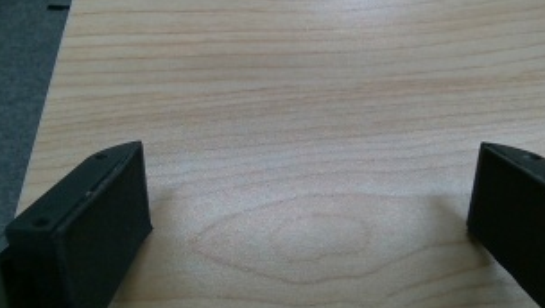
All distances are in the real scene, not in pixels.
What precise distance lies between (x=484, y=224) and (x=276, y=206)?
0.050 m

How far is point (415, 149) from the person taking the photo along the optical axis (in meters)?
0.112

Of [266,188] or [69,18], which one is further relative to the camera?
[69,18]

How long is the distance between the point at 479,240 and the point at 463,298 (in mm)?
14

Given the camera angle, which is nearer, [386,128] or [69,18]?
[386,128]

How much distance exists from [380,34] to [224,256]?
0.289 ft

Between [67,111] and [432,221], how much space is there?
0.362 feet

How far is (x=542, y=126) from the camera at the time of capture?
11.5cm

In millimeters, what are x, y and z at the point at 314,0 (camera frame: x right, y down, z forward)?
(15, -55, 137)

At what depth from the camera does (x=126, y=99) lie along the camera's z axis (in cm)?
12.0

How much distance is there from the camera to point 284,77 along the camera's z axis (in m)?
0.123

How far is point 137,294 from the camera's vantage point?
9.6 cm

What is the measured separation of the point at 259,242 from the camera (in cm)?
10.1

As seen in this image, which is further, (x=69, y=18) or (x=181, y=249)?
(x=69, y=18)

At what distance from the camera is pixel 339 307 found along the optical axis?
94mm

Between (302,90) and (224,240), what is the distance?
51 millimetres

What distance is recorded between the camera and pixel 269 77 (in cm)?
12.3

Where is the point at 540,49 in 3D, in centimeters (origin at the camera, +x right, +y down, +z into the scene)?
(9.0, -3.5, 12.8)

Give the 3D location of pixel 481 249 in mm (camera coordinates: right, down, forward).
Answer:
(53, 24, 99)

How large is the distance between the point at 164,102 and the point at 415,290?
0.087 meters

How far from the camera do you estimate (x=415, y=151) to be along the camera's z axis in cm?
11.2
